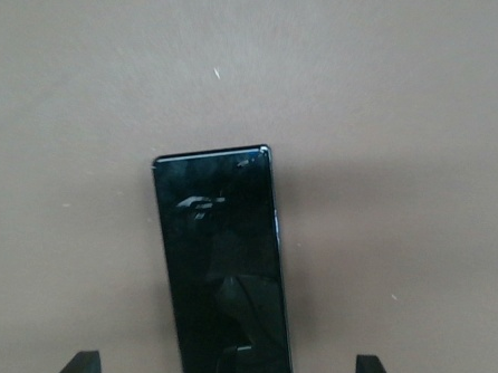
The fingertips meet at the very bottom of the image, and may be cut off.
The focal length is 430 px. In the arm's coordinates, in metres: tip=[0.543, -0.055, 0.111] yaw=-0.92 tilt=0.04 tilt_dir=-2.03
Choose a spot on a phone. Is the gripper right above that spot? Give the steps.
Phone: at (214, 194)
Where the gripper would land: (238, 277)
Gap right in the picture: about -0.013 m
Gap up in the picture: about 0.052 m
Picture right, in the arm's axes = (cos(yaw), sin(yaw)) = (cos(-0.92), sin(-0.92)) = (0.606, -0.796)
Picture up, in the arm's axes = (-sin(yaw), cos(yaw)) = (0.796, 0.606)
Move = gap right * picture right + gap up * picture up = -0.013 * (0.606, -0.796) + 0.052 * (0.796, 0.606) = (0.034, 0.042) m
New position = tip + move = (0.543, -0.055) + (0.034, 0.042) = (0.577, -0.013) m
Distance to move = sqrt(0.034^2 + 0.042^2) = 0.054 m
Lined up (within 0.02 m)? 0.054 >= 0.02, so no
